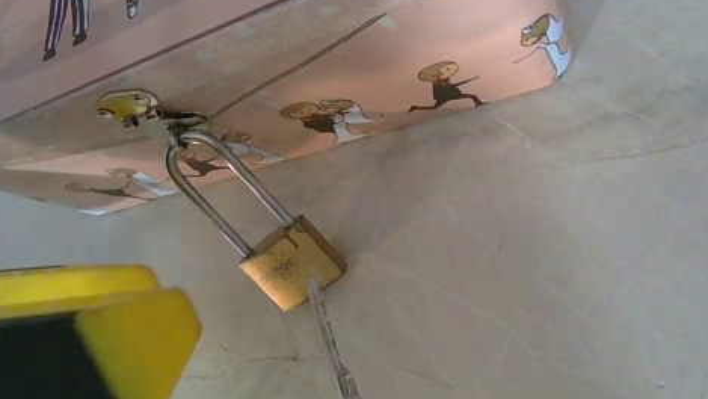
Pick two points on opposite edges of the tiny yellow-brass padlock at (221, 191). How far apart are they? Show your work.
True size: about 6.6 cm
Endpoints: (170, 140), (308, 278)
Apparent size = sqrt((308 - 170)^2 + (278 - 140)^2) = 195 px
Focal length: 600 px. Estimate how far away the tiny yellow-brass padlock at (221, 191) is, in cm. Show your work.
Distance = focal length * true size / apparent size = 600 * 6.6 / 195 = 20.3 cm
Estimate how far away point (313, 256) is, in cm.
20.7
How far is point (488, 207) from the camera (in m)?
0.199
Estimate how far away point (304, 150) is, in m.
0.234
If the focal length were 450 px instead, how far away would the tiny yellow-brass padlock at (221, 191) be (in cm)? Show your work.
Distance = focal length * true size / apparent size = 450 * 6.6 / 195 = 15.2 cm
